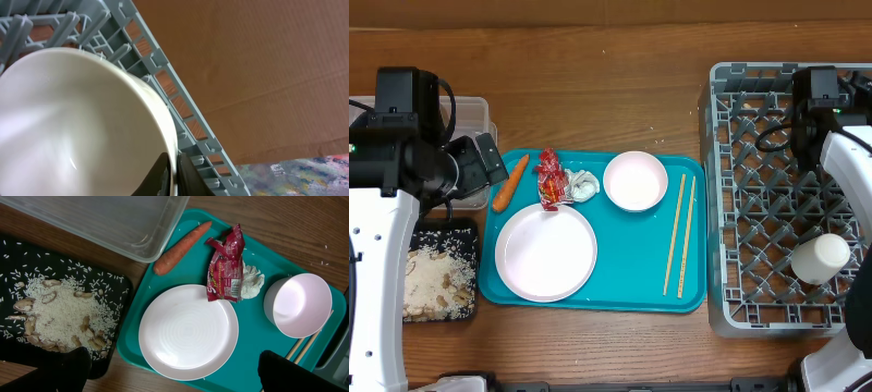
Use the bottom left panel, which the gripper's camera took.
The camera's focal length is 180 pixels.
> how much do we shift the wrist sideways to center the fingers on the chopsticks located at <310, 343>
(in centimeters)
right by 29.9 cm
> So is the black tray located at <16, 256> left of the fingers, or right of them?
left
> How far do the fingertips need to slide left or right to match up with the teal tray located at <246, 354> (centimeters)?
right by 15.2 cm
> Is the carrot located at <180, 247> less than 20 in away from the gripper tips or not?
yep
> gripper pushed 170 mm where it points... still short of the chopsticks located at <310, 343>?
yep
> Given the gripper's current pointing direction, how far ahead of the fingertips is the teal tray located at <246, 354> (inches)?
about 8.2 in
